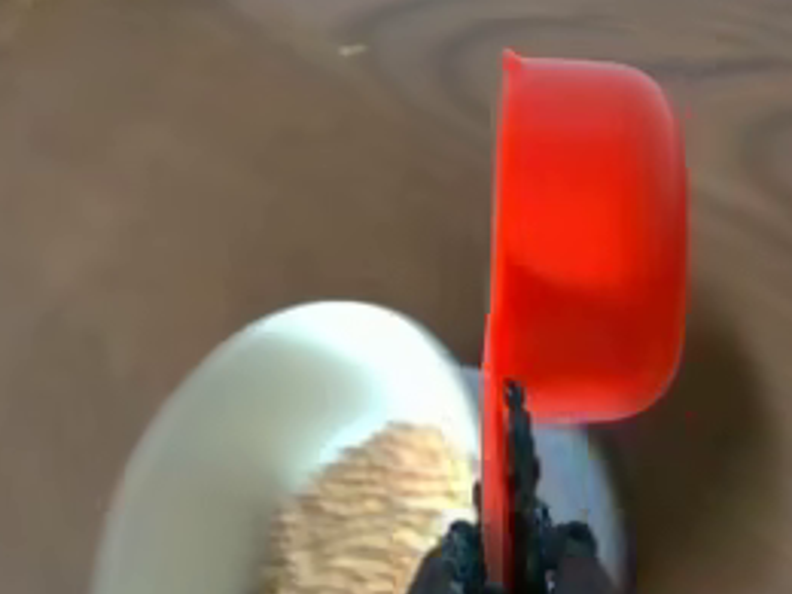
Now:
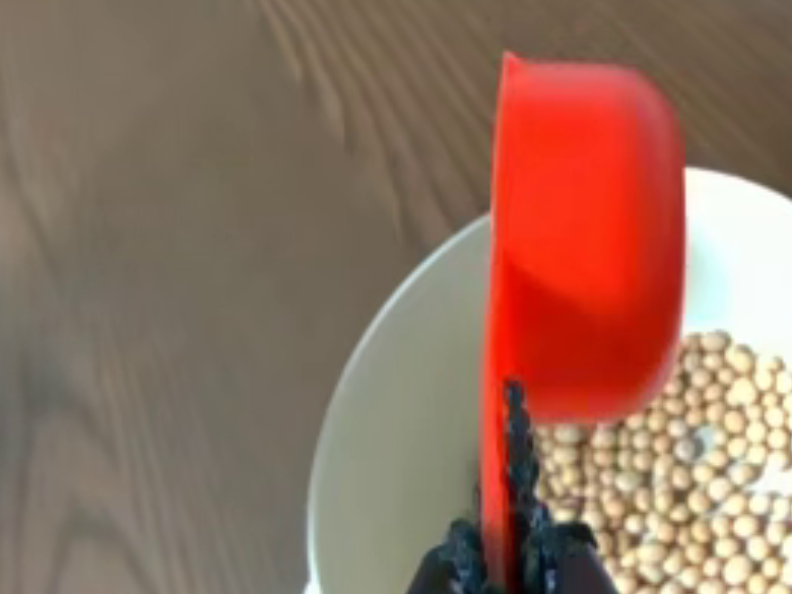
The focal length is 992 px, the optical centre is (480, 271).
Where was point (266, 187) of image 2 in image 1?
[77, 433]
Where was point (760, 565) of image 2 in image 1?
hidden
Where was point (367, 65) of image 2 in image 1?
[139, 306]
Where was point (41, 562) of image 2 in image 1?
out of view
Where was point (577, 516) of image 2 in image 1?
out of view
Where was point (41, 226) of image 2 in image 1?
out of view
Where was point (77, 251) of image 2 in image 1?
out of view
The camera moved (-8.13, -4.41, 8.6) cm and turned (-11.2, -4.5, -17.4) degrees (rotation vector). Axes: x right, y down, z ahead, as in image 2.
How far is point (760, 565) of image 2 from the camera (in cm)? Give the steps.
Same point in image 1: hidden, so can't triangulate
Depth ≈ 27.4 cm
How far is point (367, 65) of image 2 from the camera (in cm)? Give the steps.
Same point in image 1: (139, 306)
Lens distortion: small
With the camera's turn undone = (139, 306) rotated by (11.2, 4.5, 17.4) degrees = (251, 22)
Disparity in x = 251 − 367 = -116 px
Pixels from centre = 251 − 480 = -229 px
Depth = (focal length × move right − pixels from centre × move ahead) ÷ disparity = (992 × (-8.13) − (-229) × 8.6) ÷ (-116) = (-8064.96 − (-1969.4)) ÷ (-116) = -6095.56 ÷ (-116) = 52.5 cm
